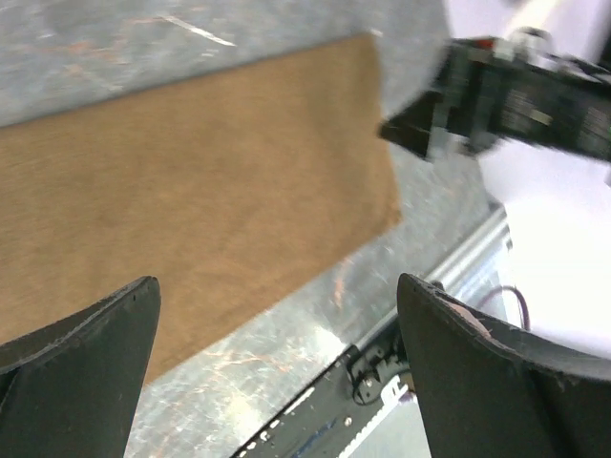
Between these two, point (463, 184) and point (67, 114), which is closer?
point (67, 114)

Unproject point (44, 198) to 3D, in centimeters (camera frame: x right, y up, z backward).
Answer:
(-19.6, 2.3, -29.7)

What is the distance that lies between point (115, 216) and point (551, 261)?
2.251 feet

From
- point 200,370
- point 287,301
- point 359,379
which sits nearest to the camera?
point 200,370

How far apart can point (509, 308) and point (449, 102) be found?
21.54 inches

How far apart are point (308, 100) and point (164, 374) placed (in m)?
0.310

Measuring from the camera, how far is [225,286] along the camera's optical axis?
40.0 cm

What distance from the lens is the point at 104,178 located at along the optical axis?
321 mm

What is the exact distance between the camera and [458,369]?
9.8 cm

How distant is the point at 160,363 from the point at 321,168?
25.8 centimetres

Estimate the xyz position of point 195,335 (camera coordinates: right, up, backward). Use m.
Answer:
(-0.105, -0.101, -0.385)

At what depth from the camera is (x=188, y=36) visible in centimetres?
35.2

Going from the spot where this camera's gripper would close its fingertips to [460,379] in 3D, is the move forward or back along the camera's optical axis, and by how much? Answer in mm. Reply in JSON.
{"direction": "back", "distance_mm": 51}

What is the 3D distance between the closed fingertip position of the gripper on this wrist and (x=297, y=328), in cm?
33.0

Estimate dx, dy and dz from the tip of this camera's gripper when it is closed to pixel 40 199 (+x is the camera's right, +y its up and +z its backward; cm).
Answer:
(-18.8, 4.1, -14.7)

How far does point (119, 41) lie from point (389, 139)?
25.8cm

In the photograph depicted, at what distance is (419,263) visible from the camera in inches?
23.31

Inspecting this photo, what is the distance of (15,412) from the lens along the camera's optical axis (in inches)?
2.56

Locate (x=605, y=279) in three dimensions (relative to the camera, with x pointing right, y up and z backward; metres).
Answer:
(0.462, -0.077, -0.658)

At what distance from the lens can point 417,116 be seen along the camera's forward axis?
1.252 feet

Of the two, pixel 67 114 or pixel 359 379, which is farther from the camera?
pixel 359 379

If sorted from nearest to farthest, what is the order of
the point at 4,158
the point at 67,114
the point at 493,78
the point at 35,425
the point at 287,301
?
the point at 35,425, the point at 4,158, the point at 67,114, the point at 493,78, the point at 287,301

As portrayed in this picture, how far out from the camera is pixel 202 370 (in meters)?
0.396

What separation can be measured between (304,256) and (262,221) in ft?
0.226

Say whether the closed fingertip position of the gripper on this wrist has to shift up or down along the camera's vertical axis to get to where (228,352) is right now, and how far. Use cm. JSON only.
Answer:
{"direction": "down", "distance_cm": 10.6}

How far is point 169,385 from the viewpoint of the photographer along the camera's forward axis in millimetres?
376

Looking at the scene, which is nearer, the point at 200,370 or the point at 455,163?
the point at 200,370
